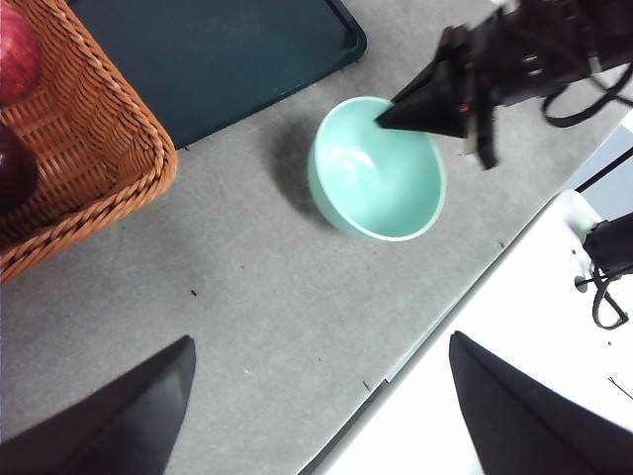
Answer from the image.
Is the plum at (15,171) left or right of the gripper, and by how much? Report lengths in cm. That's 18.5 centimeters left.
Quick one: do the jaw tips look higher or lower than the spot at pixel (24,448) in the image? The jaw tips are higher in the image.
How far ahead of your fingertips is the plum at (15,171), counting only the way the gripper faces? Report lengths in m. About 0.160 meters.
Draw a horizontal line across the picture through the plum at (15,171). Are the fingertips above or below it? The fingertips appear below the plum at (15,171) in the picture.
